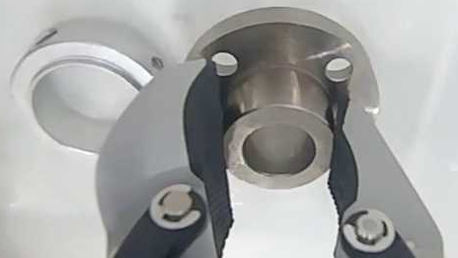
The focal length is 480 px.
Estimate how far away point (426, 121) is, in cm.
17.7
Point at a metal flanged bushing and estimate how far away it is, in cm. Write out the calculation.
Position in the image: (278, 58)
Edge pixels: (262, 9), (319, 176)
Size in pixels = √((319 - 262)² + (176 - 9)²) = 176 px
Physical size ≈ 4.8 cm
Depth = focal length × physical size / size in pixels = 480 × 4.8 / 176 = 13.1 cm
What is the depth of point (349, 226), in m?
0.090
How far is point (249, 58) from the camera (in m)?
0.125
